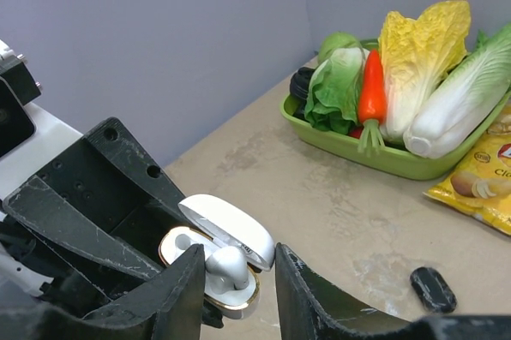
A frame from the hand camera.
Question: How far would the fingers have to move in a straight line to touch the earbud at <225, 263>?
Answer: 1.1 cm.

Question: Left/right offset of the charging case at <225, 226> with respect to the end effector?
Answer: 0.6 cm to the left.

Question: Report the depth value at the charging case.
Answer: 14.7 cm.

